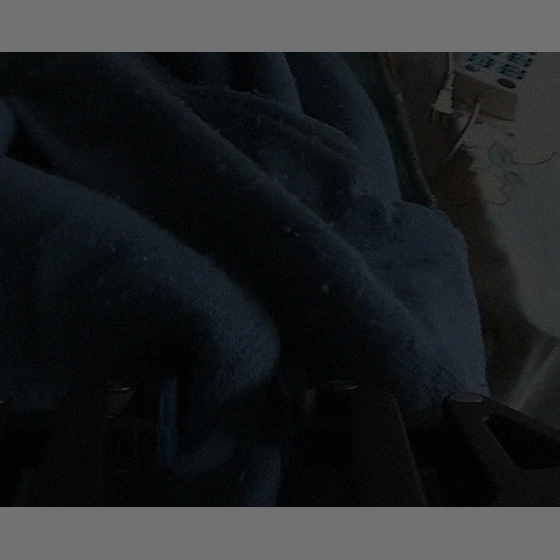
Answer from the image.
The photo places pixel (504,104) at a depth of 545 mm.
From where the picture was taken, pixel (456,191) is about 489 mm away.
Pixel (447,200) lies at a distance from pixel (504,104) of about 151 mm.
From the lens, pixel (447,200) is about 488 mm away.
